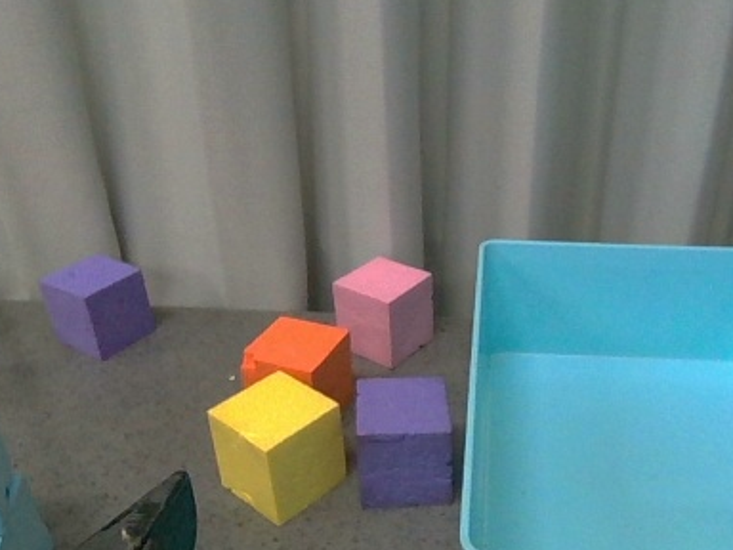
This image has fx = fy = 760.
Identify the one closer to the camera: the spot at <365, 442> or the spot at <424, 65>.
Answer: The spot at <365, 442>
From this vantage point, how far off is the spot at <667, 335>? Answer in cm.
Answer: 60.9 cm
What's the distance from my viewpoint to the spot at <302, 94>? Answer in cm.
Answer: 66.9 cm
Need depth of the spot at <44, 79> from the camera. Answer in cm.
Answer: 65.6 cm
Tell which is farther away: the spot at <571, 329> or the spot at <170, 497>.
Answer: The spot at <571, 329>
